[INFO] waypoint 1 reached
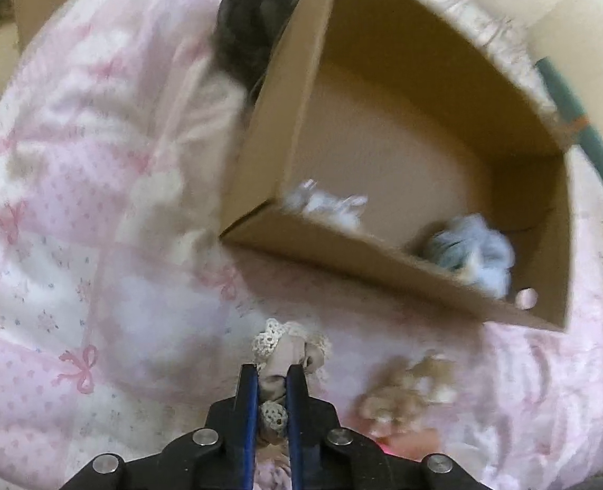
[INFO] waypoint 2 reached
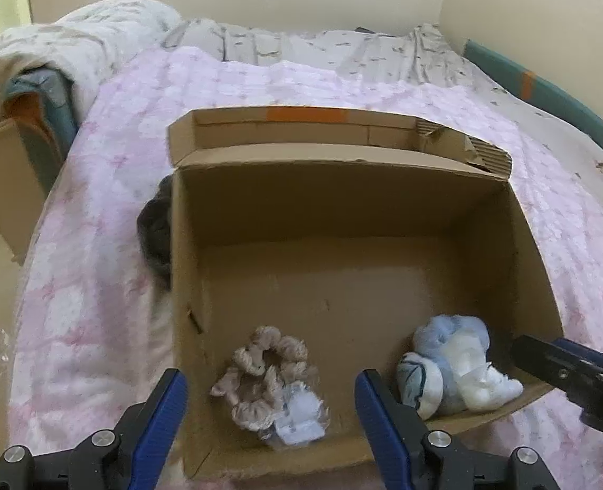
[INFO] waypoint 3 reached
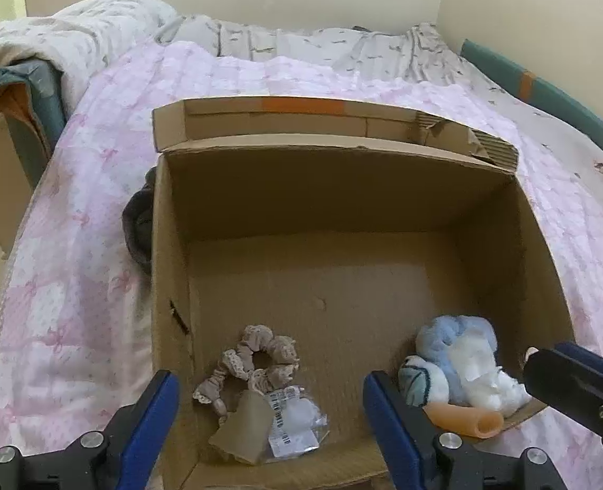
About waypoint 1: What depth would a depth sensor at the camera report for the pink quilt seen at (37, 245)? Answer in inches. 5.0 in
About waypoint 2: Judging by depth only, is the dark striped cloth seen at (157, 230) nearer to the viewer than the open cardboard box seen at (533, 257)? no
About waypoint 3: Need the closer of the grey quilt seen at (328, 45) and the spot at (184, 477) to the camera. the spot at (184, 477)
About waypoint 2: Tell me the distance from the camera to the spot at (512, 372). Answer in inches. 9.5 in
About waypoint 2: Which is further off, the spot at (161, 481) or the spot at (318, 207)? the spot at (318, 207)
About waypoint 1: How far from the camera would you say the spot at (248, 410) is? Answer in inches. 3.4 in
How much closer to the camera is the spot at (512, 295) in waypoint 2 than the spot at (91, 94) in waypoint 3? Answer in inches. 5.5 in
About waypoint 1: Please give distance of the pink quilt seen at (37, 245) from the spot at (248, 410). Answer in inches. 5.3 in
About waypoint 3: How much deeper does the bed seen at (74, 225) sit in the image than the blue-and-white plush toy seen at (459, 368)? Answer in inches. 3.3 in
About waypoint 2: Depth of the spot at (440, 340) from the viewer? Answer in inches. 9.4 in
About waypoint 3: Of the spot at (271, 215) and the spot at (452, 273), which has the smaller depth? the spot at (271, 215)
